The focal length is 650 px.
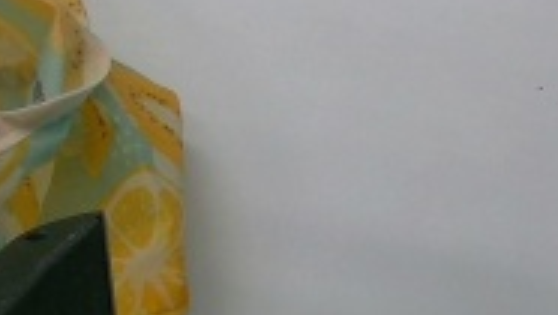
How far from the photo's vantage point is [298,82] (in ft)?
0.880

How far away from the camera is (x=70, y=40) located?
0.158 meters

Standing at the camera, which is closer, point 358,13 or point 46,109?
point 46,109

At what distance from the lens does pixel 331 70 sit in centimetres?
27.4

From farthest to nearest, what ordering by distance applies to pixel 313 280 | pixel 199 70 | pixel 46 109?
pixel 199 70
pixel 313 280
pixel 46 109

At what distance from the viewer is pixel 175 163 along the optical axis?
0.585 ft

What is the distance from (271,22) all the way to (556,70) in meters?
0.128

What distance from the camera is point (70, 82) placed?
153 millimetres

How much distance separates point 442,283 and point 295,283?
0.044m

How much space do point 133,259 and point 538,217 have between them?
134 mm

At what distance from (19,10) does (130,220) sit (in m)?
0.056

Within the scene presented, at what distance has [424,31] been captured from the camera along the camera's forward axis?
298 mm

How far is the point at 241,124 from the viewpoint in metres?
0.248

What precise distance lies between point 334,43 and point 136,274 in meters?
0.167

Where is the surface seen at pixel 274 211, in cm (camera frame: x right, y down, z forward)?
(-0.1, 1.8, 21.4)

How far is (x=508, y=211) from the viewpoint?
0.214 m

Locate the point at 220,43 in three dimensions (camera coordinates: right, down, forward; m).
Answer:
(-0.024, -0.049, 0.288)

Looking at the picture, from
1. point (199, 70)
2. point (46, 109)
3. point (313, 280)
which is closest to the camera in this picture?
point (46, 109)

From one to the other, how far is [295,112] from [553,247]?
0.107 m

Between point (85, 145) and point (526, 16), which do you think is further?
point (526, 16)

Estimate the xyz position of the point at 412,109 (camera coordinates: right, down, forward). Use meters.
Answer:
(0.053, -0.019, 0.256)

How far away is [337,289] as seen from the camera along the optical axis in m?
0.191

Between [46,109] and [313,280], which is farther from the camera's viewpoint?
[313,280]
